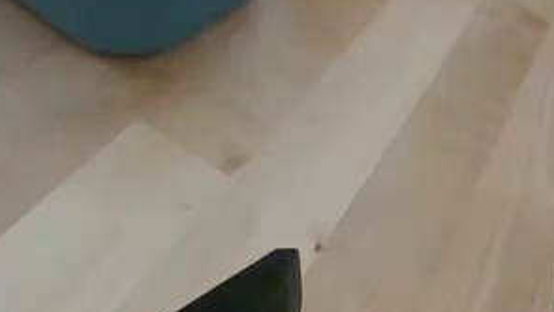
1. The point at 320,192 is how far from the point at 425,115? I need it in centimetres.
about 8.2 centimetres
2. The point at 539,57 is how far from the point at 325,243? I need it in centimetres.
about 21.4 centimetres
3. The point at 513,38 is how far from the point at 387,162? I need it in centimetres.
about 15.4 centimetres
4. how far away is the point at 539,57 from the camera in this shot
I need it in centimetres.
about 37.2 centimetres
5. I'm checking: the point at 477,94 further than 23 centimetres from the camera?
yes
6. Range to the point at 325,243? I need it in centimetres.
about 25.4 centimetres
